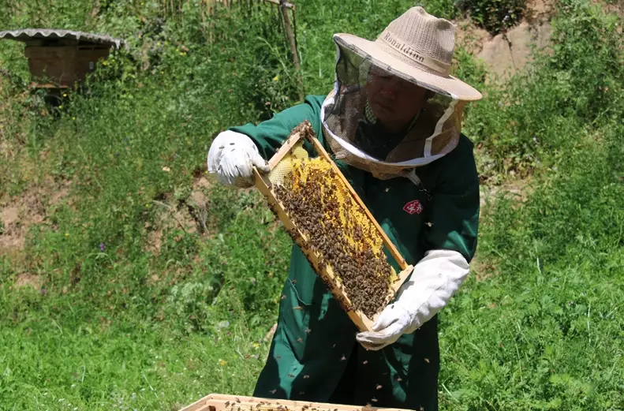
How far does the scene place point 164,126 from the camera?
790 cm

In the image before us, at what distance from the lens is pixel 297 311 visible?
2934 millimetres

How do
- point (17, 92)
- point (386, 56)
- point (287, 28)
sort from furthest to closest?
point (17, 92)
point (287, 28)
point (386, 56)

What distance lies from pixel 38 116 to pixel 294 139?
22.6 feet

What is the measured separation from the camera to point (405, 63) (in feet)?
9.00

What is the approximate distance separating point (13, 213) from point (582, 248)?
5778mm

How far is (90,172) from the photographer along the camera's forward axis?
786 cm

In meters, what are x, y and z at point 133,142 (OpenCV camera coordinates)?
(-1.87, -0.66, 7.82)

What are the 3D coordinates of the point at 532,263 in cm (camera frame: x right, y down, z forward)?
(164, 43, 554)

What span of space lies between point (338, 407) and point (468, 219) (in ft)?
2.91

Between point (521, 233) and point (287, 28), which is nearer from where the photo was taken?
point (521, 233)

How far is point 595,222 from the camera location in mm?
5594

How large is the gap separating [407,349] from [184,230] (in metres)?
4.49

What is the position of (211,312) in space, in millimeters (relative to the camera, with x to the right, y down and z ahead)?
(-809, 860, 5980)

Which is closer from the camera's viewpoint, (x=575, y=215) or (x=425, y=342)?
(x=425, y=342)

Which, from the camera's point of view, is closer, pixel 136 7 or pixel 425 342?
pixel 425 342

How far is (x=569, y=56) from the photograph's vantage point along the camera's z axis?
7.04m

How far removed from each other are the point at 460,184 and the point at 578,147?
4.09 meters

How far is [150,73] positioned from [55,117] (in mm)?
1229

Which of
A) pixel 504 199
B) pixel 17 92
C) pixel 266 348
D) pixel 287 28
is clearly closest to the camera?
pixel 266 348

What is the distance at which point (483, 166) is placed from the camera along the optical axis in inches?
270

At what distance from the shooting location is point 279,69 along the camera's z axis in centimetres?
743

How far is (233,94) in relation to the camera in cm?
754
